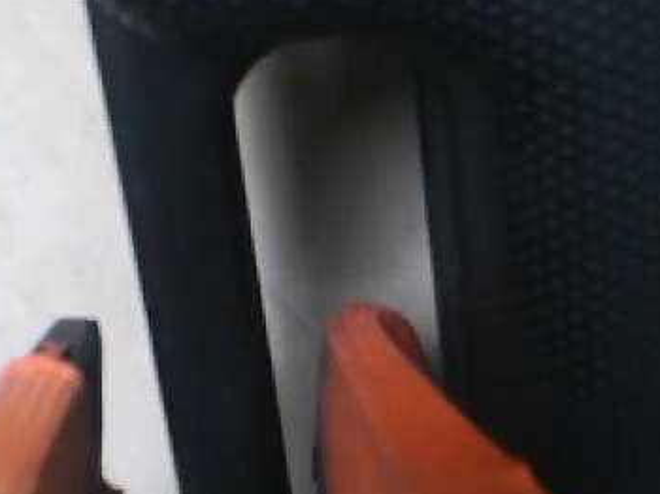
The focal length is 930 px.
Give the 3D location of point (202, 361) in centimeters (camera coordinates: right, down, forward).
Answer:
(-1.3, 1.2, 9.7)

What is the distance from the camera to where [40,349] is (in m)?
0.102

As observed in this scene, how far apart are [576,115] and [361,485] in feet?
0.138

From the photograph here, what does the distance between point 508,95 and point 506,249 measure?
0.051 feet

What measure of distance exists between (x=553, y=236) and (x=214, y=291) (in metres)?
0.033

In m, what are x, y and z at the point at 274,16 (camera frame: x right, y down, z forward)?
(-0.004, -0.019, 0.075)

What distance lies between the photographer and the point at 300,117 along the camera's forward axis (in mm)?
132

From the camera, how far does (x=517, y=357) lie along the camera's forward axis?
0.095 m

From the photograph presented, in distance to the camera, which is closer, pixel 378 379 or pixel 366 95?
pixel 378 379

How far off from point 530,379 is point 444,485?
0.017 metres

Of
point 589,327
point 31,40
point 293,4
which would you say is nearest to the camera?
point 293,4

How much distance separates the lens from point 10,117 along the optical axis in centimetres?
13.0

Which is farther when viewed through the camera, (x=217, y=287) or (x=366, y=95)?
(x=366, y=95)

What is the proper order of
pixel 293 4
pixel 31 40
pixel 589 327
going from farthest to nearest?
pixel 31 40
pixel 589 327
pixel 293 4

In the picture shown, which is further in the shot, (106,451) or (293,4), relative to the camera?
(106,451)

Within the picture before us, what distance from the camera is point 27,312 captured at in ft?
0.471

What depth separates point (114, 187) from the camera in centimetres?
13.6

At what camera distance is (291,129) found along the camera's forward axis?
13.3 cm

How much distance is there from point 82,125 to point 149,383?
1.74 inches

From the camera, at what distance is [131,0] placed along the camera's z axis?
0.234 ft

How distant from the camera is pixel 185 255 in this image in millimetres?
91

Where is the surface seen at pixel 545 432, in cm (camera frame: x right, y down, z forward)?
(2.1, 1.8, 9.8)
